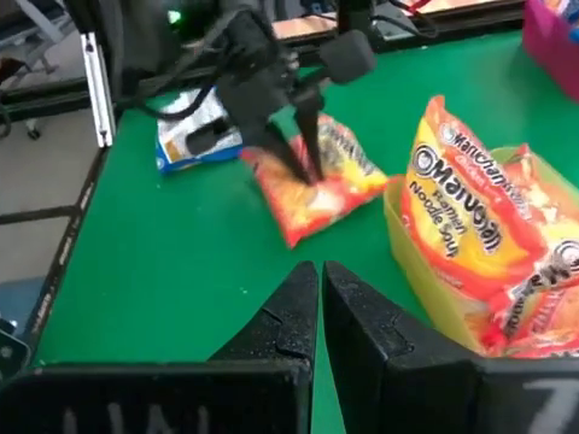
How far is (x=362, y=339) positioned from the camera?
0.066 metres

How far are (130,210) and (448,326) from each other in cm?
33.8

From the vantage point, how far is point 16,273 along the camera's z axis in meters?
1.554

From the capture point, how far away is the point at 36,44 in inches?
79.35

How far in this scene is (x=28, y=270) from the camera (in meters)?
1.548

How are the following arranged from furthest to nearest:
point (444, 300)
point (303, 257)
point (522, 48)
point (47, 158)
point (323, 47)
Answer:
1. point (47, 158)
2. point (522, 48)
3. point (303, 257)
4. point (323, 47)
5. point (444, 300)

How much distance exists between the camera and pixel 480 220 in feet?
0.745

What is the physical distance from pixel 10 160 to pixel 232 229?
89.78 inches

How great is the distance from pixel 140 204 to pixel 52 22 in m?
2.069

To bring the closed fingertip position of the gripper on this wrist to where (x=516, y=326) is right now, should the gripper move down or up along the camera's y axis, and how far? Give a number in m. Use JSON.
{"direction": "down", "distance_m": 0.046}

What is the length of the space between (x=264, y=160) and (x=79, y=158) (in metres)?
1.963

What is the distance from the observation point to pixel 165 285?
1.172 ft

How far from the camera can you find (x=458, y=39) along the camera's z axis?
0.567m

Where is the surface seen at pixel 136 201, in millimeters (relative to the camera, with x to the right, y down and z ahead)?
(-171, -17, 439)

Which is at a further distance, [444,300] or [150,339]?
[150,339]

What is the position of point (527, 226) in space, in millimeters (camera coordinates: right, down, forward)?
(121, 5, 198)

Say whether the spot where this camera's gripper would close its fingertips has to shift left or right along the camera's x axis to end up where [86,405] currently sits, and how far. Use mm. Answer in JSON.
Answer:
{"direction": "left", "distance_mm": 28}

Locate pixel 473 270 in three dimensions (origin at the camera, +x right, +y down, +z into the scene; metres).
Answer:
(0.102, 0.030, 0.217)

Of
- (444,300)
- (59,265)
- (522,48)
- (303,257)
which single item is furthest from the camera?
(522,48)

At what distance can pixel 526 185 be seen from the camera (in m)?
0.280

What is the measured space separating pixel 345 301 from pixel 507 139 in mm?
418

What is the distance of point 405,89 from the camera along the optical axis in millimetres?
506

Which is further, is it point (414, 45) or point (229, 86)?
point (414, 45)

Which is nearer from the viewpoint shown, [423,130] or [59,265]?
[423,130]

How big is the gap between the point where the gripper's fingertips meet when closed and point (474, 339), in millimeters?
161

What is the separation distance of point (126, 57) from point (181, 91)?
0.326 m

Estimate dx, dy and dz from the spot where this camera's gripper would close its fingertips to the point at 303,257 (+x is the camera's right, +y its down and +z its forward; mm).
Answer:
(2, 19, 246)
